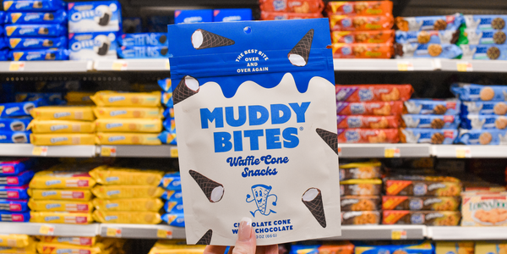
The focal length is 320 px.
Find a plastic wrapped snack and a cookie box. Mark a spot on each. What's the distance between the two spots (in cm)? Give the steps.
Plastic wrapped snack: pixel (367, 135), depth ≈ 69.6 cm
Cookie box: pixel (422, 218), depth ≈ 70.4 cm
Difference across the image ≈ 21.9 cm
Depth difference = 70.4 - 69.6 = 0.8 cm
Total distance = √(difference across the image² + depth difference²) = √(21.9² + 0.8²) = 21.9 cm
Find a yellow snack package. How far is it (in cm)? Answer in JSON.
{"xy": [126, 176], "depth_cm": 71.9}
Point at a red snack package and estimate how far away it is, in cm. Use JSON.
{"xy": [373, 92], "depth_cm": 69.4}
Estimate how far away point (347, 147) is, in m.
0.68
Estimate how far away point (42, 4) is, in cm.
68.4
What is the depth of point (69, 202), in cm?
73.0
